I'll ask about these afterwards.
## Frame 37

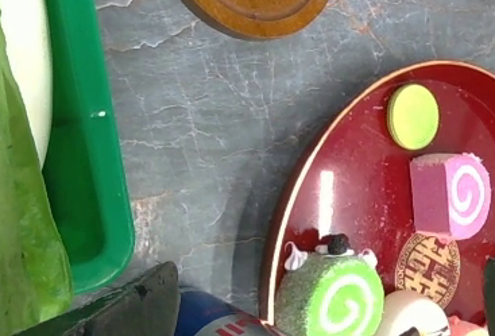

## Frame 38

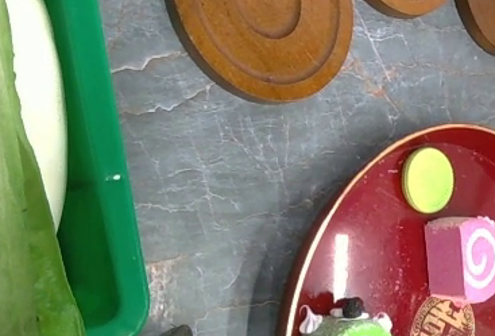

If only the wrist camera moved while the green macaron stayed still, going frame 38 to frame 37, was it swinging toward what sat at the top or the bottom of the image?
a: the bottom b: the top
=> a
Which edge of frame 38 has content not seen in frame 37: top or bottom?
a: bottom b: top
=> b
